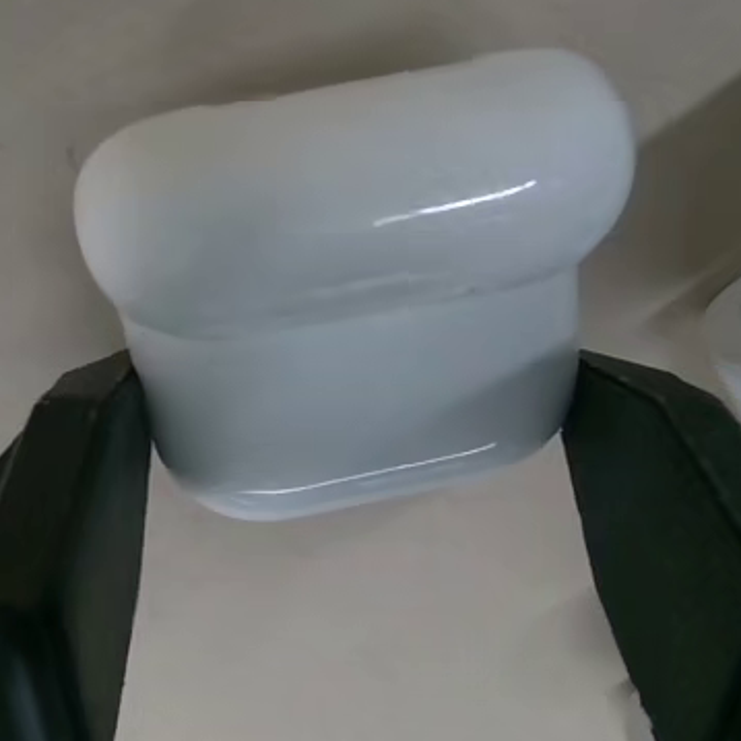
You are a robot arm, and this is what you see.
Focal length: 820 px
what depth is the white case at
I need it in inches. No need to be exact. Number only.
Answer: 3
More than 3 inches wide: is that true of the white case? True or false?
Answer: False.
